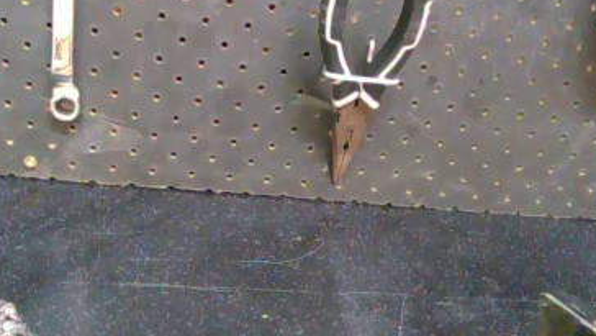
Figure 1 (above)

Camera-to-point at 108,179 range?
That's 36.2 cm.
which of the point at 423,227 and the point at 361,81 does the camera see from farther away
The point at 423,227 is the farther one.
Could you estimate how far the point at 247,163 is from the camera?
The point at 247,163 sits about 37.1 cm away.
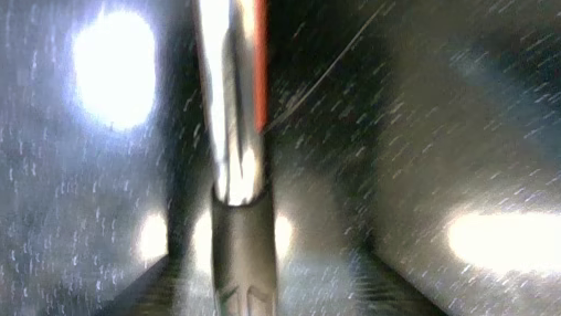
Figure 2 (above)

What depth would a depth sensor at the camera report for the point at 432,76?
7.5 cm, roughly.
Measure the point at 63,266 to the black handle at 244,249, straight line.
That's roughly 5.5 cm.
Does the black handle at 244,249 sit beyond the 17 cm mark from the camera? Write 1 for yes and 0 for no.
0
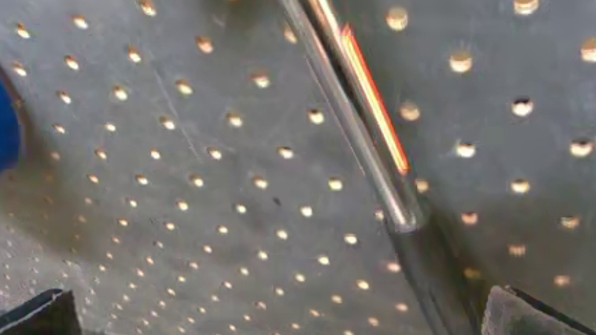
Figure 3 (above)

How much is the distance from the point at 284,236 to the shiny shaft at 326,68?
About 7.6 cm.
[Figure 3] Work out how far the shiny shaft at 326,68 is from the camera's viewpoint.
I'd say 11.5 cm.
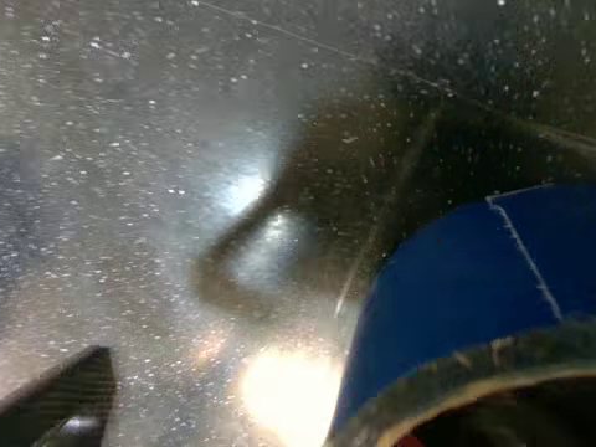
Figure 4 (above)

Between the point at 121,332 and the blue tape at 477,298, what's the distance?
They're about 13.6 cm apart.
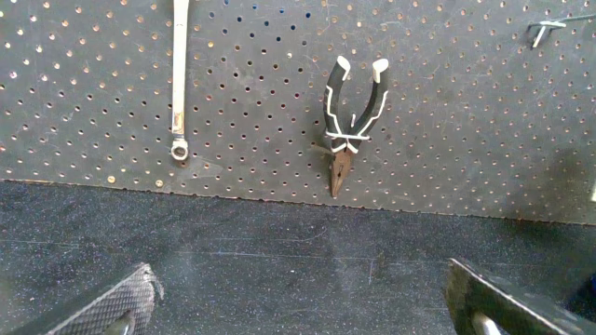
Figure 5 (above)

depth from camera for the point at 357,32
Roughly 30.3 cm from the viewpoint.
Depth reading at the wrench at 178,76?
Roughly 30.5 cm.
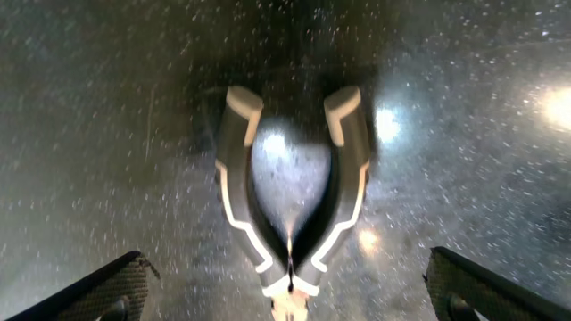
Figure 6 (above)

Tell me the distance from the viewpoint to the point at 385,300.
It's 17.5 cm away.
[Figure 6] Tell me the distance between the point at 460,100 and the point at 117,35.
Looks like 13.5 cm.
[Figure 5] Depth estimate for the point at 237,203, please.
About 36.6 cm.
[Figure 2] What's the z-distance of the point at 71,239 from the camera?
The depth is 9.8 cm.
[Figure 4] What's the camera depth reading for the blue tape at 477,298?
Roughly 7.5 cm.
